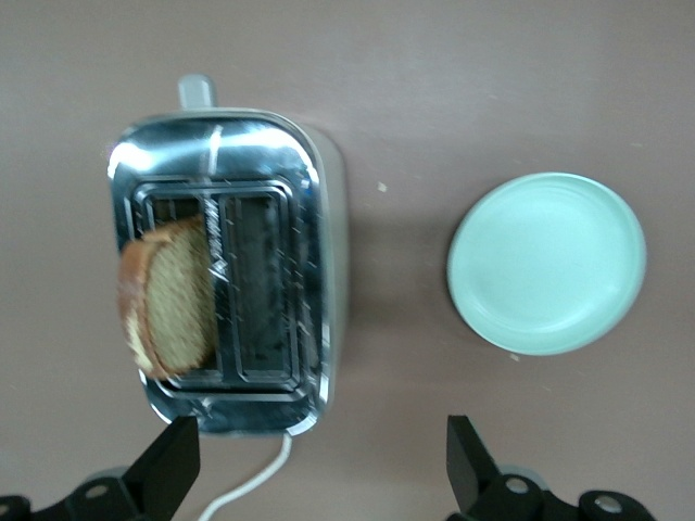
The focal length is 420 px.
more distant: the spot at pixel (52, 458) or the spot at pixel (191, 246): the spot at pixel (52, 458)
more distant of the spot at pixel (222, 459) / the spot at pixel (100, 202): the spot at pixel (222, 459)
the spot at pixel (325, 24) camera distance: 17in
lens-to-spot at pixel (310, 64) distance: 17in
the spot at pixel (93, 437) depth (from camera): 22in
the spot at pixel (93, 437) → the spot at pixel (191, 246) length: 17in
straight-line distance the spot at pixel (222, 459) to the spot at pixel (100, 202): 14in
